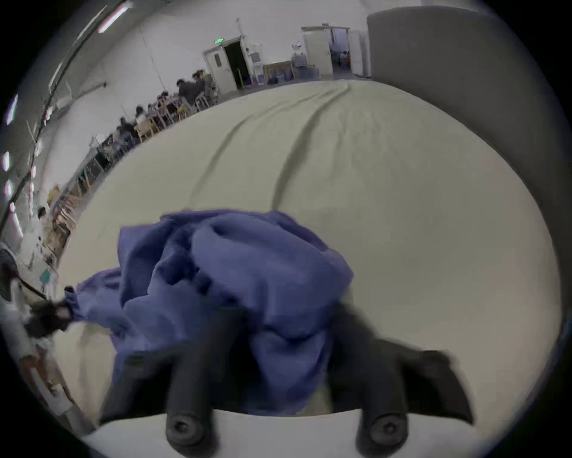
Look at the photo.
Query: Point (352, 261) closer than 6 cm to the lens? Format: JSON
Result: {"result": false}
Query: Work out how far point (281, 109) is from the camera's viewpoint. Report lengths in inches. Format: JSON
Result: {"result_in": 15.2}
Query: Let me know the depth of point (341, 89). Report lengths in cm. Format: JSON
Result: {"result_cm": 49.0}
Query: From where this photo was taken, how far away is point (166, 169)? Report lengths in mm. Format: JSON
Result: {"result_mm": 323}
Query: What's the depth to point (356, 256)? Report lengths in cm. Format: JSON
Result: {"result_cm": 13.5}
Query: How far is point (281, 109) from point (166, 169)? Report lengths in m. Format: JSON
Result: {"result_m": 0.333}
